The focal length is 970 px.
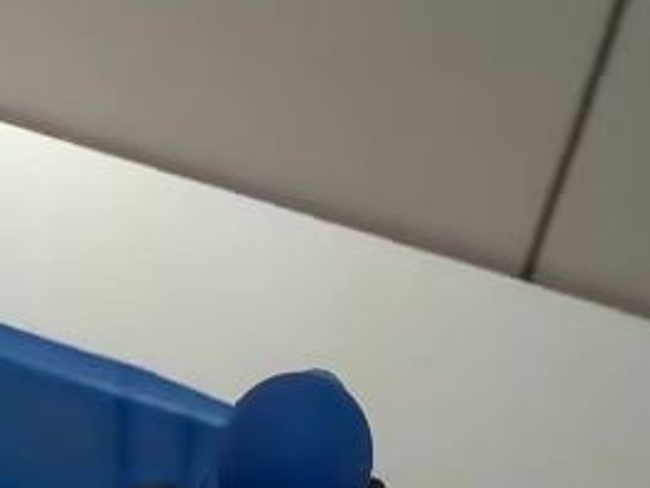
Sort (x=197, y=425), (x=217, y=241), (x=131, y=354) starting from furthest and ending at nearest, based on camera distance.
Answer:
(x=217, y=241) > (x=131, y=354) > (x=197, y=425)

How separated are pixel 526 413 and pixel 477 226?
0.12 m

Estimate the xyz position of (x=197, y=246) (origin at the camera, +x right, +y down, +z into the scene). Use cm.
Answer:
(-6.6, 0.1, 49.6)

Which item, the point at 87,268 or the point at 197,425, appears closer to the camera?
the point at 197,425

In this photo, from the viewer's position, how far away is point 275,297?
474 millimetres

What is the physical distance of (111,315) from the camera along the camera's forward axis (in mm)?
447

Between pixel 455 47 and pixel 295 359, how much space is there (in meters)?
0.17

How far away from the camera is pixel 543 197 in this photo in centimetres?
49.8

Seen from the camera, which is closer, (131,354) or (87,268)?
(131,354)

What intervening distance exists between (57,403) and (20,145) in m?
0.26

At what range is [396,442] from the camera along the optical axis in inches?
16.22

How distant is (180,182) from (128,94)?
2.33 inches

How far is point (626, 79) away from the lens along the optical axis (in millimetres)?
452

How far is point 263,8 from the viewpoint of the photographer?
487mm

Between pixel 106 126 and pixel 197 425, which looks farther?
pixel 106 126

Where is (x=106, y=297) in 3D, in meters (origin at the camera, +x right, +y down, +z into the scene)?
(-0.105, 0.026, 0.456)

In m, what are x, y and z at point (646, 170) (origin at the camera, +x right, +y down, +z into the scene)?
(0.150, -0.034, 0.473)

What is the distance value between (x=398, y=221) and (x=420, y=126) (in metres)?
0.06

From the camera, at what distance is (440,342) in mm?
466

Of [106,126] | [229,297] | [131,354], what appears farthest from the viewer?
[106,126]

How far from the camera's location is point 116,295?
0.46 m

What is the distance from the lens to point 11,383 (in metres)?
0.32

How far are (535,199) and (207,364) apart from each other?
189mm
